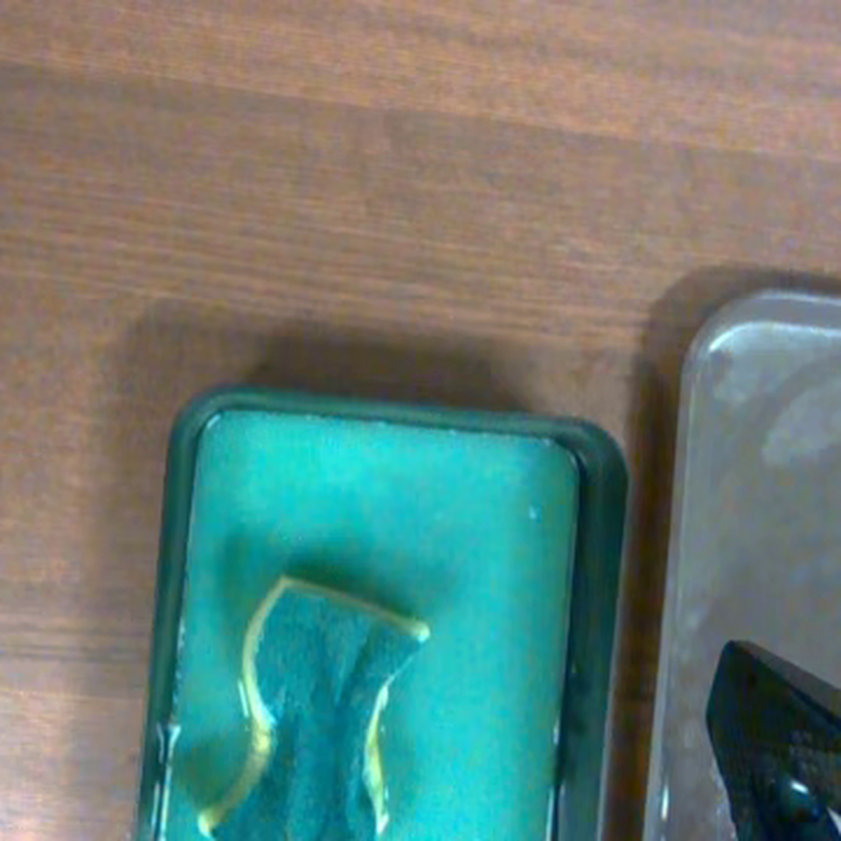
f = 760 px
Q1. How far do I shift left or right to line up with the small green tray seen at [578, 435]? I need it in cm.
A1. 10.1 centimeters right

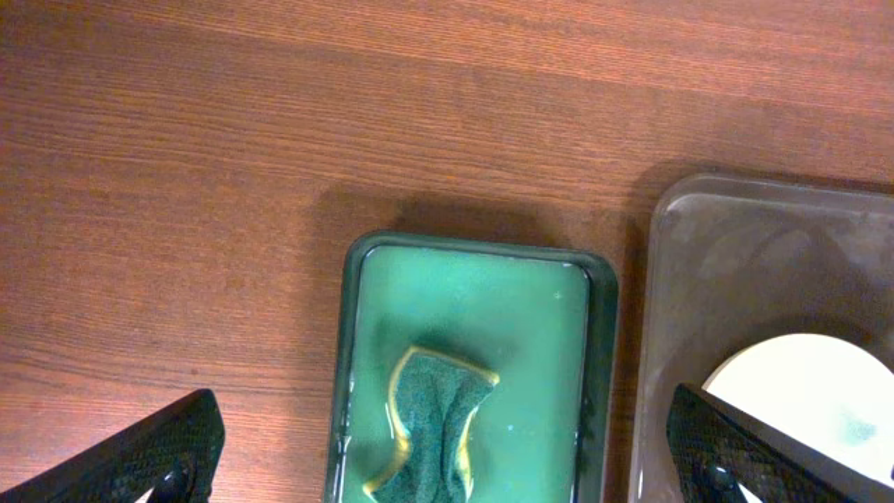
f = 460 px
Q2. How far do I shift left or right to line up with the small green tray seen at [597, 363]? I need it in cm.
A2. 11.0 centimeters right

